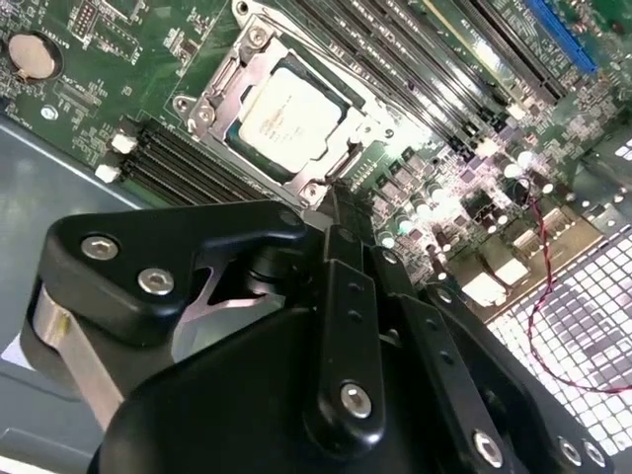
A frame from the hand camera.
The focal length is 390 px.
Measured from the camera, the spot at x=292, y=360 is 0.07m away.
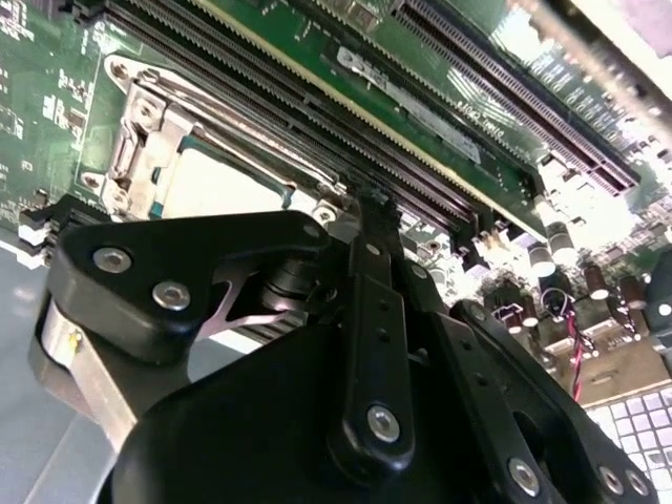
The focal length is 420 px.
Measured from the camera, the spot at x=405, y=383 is 0.07m away.
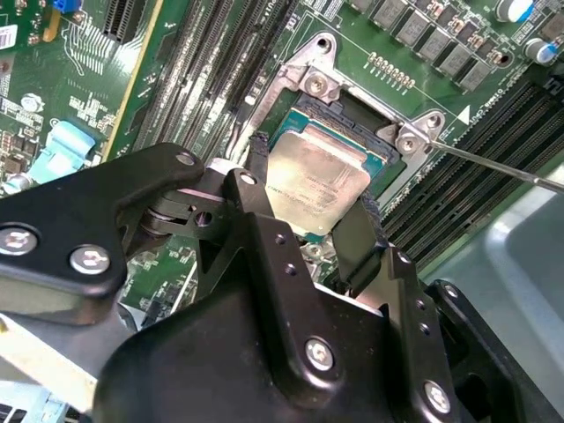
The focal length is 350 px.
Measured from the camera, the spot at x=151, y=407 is 0.05m away.
